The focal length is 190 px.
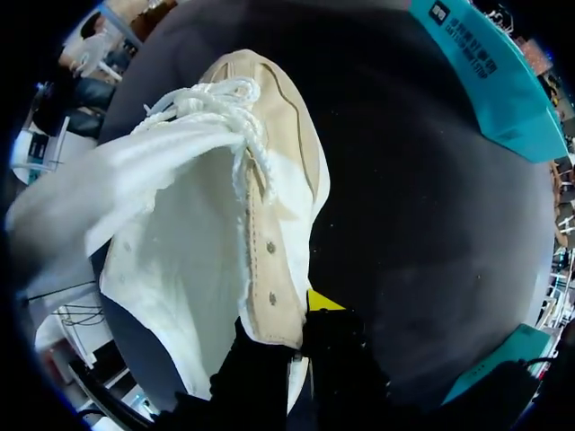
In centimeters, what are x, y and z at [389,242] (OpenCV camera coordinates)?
(8.3, 2.0, 16.1)

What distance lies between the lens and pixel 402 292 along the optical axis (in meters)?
0.161

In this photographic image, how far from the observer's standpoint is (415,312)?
16.0 centimetres

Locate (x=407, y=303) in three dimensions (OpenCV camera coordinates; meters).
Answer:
(0.111, 0.086, 0.160)

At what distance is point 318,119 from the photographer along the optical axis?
163 mm

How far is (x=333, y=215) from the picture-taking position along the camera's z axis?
0.532ft

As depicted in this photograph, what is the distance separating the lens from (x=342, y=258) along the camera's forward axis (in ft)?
0.531

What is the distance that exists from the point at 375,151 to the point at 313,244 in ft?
0.347

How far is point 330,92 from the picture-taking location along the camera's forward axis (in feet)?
0.533

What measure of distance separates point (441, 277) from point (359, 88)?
227mm

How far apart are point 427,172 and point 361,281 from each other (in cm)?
13.0

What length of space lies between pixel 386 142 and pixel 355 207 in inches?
2.98

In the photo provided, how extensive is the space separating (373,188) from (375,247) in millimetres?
54

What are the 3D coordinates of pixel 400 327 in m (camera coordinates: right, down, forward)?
(0.108, 0.115, 0.160)

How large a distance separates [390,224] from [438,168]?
91 mm

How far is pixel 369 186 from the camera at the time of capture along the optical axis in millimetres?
162

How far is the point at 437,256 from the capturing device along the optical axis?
0.526ft

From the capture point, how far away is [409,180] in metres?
0.161
